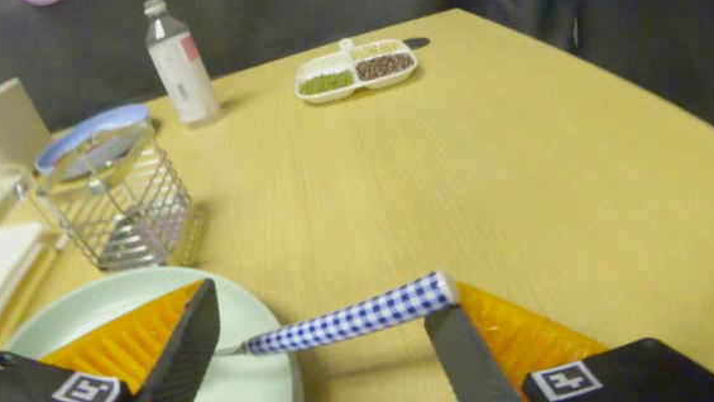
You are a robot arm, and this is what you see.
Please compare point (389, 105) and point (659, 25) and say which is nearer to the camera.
Point (389, 105), it seems.
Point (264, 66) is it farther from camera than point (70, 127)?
No
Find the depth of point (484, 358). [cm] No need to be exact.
10 centimeters from the camera.
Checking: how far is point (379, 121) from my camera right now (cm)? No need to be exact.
Point (379, 121) sits about 40 centimeters away.
